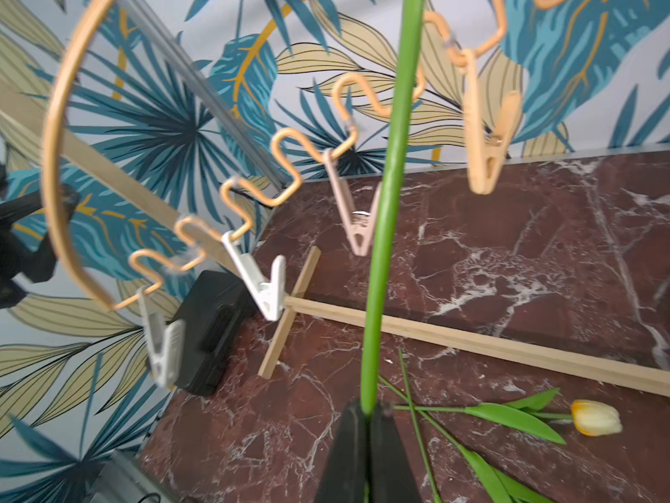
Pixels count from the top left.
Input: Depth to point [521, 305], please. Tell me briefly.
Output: 0.428 meters, roughly.
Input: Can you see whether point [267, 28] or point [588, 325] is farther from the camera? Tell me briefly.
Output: point [267, 28]
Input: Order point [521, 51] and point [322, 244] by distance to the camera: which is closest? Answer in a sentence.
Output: Point [521, 51] is nearer.
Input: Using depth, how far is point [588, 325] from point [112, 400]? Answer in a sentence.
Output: That's roughly 0.887 meters.
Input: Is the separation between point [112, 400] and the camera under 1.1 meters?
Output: yes
